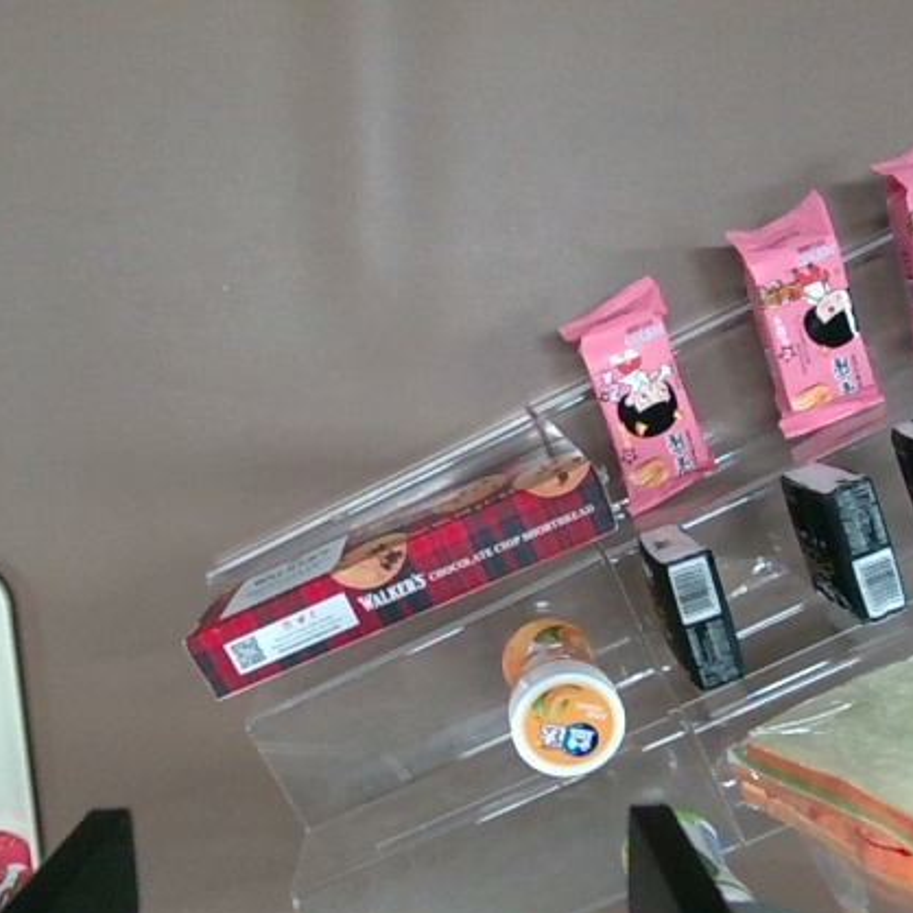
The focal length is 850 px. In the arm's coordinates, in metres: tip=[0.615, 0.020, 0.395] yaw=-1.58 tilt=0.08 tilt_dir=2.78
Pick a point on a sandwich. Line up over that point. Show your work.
Sandwich: pixel (885, 761)
Spot straight below the gripper: (444, 499)
Error right in the picture ~ 0.190 m
Error up in the picture ~ -0.090 m
Picture right, in the arm's axes = (cos(yaw), sin(yaw)) = (cos(-1.58), sin(-1.58)) = (-0.009, -1.000)
Picture up, in the arm's axes = (-sin(yaw), cos(yaw)) = (1.000, -0.009)
Move = error right * picture right + error up * picture up = 0.190 * (-0.009, -1.000) + (-0.090) * (1.000, -0.009) = (-0.092, -0.189) m
New position = tip + move = (0.615, 0.020) + (-0.092, -0.189) = (0.523, -0.169) m
Length of the move = sqrt((-0.092)**2 + (-0.189)**2) = 0.210 m
Lined up already (within 0.02 m)? 0.210 >= 0.02, so no
